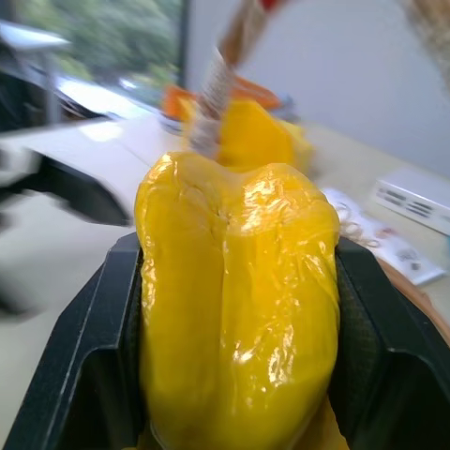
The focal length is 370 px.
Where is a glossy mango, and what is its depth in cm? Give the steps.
Location: (240, 313)
Edges: (142, 301), (337, 301)
Apparent span = 337 − 142 = 195 px
Physical span ≈ 3.4 cm
Distance = focal length × physical span ÷ apparent span = 370 × 3.4 ÷ 195 = 6.5 cm
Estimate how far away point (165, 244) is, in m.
0.07
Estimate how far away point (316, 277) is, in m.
0.07
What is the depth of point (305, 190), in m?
0.08
